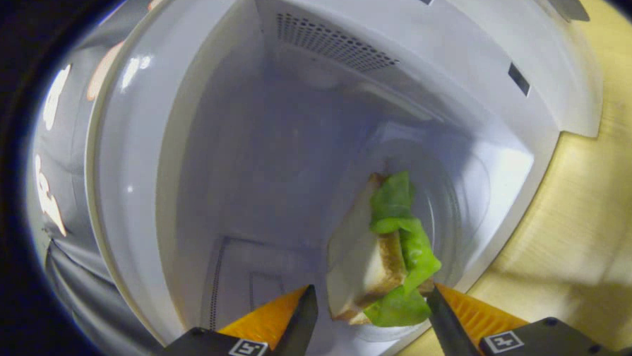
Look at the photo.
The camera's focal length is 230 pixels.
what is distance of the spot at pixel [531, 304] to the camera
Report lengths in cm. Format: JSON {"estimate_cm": 8.3}
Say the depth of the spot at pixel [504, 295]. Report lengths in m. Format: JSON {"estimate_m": 0.110}
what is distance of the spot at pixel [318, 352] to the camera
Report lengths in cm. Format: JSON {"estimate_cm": 16.3}
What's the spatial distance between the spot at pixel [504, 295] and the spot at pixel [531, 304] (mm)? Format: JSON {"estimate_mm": 29}
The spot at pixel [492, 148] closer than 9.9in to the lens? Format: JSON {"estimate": true}
